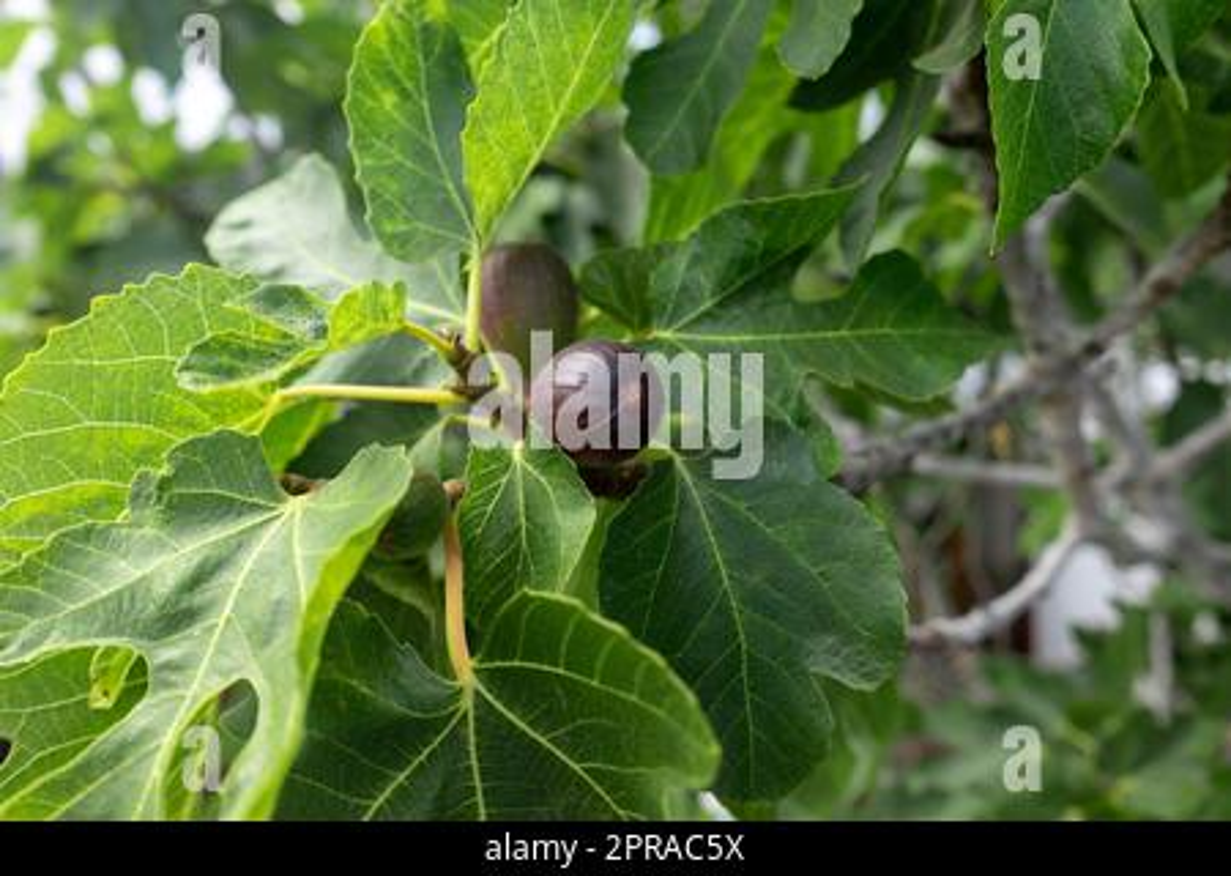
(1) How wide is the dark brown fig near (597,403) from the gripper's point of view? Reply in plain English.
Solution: Probably around 0.040 metres.
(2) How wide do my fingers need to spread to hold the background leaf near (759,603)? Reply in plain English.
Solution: roughly 0.102 metres
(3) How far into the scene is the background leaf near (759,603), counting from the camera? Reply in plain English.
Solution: It's roughly 0.715 metres from the lens.
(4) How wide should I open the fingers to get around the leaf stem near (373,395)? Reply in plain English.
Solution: Best guess: 0.004 metres.
